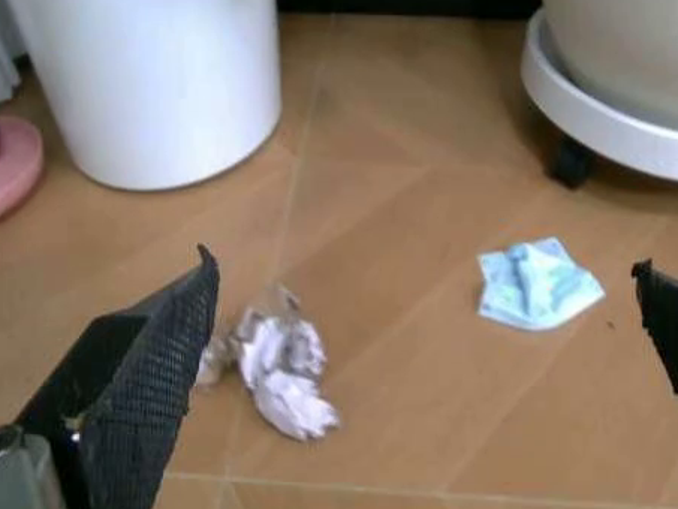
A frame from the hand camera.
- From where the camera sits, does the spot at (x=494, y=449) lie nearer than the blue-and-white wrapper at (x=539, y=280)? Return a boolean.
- true
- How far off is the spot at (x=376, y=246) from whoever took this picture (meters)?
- 0.630 metres
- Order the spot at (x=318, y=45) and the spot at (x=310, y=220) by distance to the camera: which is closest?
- the spot at (x=310, y=220)
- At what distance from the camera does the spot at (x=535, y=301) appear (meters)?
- 0.547 metres
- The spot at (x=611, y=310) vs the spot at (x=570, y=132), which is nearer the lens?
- the spot at (x=611, y=310)
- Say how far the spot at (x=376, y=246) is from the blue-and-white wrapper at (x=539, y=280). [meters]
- 0.205 metres
